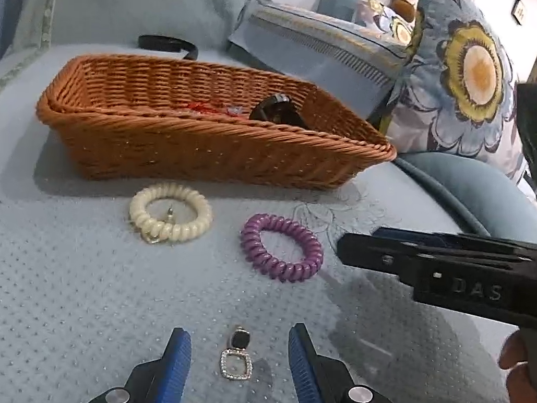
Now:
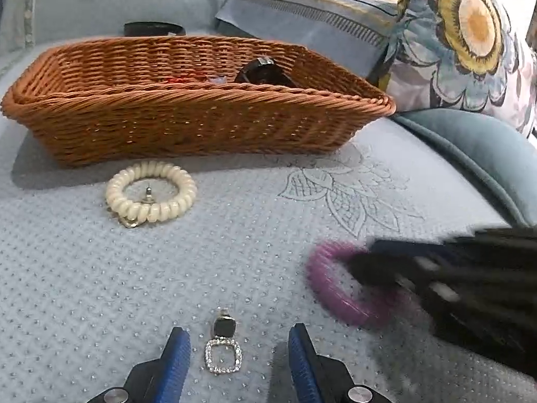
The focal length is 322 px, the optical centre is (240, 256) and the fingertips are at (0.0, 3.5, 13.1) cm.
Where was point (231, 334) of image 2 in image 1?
[244, 346]
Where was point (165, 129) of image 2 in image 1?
[187, 154]
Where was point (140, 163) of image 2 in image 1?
[161, 183]
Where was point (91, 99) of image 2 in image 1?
[127, 120]
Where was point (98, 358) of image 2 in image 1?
[122, 359]
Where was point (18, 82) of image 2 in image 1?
[50, 87]
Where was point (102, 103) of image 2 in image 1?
[137, 125]
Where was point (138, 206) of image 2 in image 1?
[161, 225]
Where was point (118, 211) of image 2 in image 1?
[142, 227]
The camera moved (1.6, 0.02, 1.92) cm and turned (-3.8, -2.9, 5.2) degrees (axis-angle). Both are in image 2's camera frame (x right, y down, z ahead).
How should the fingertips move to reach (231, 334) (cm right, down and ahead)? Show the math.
Match in image 1: (244, 346)
Lens distortion: small
Without the rotation = (244, 346) rotated by (3.8, 2.9, -5.2) degrees = (267, 322)
Disparity in x = 267 − 231 = 36 px
Pixels from centre = 267 − 240 = 27 px
Depth = (focal length × move right − pixels from centre × move ahead) ÷ disparity = (322 × 1.6 − 27 × 1.92) ÷ 36 = (515.2 − 51.84) ÷ 36 = 463.36 ÷ 36 = 12.9 cm
Right of the camera = (x − centre x) × depth ÷ focal length = (231 − 240) × 12.9 ÷ 322 = -0.4 cm
Down from the camera = (y − centre y) × depth ÷ focal length = (334 − 256) × 12.9 ÷ 322 = 3.1 cm
From the fingertips = (right, down, depth) − fingertips = (-0.4, 3.1, 12.9) − (0.0, 3.5, 13.1) = (-0.4, -0.4, -0.2) cm
If I closed now, would that point be between the fingertips? yes
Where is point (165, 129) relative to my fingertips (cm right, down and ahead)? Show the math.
Match in image 1: (187, 154)
Lens distortion: too large to triangulate
Depth ≈ 19.1 cm
Right of the camera ≈ -4.8 cm
Down from the camera ≈ -8.1 cm
From the fingertips = (right, down, depth) − fingertips = (-4.8, -8.1, 19.1) − (0.0, 3.5, 13.1) = (-4.8, -11.6, 6.0) cm
If I closed now, would that point be between the fingertips? no
